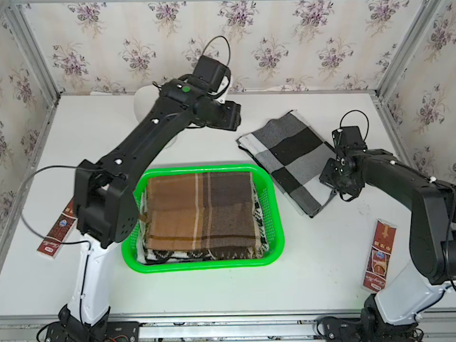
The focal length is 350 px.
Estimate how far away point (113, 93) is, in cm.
125.4
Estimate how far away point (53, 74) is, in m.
1.207
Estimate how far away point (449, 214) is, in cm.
52.5
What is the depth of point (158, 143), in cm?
58.0
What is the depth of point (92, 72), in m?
1.197
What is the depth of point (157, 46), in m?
1.128
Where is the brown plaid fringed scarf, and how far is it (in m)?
(216, 214), 0.841 m
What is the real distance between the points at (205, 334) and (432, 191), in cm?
56.0
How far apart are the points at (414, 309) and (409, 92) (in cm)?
76.6
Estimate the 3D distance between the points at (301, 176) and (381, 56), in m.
0.528
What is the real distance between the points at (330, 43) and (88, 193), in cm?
92.5
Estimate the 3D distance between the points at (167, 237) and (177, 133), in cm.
29.3
